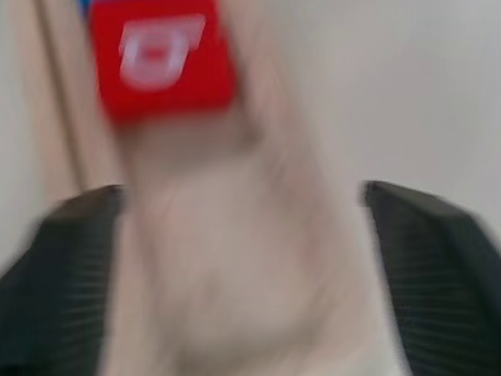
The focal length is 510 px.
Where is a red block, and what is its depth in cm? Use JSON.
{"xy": [163, 52], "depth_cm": 11.8}
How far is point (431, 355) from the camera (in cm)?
7.3
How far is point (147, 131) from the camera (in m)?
0.13
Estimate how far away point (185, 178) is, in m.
0.12
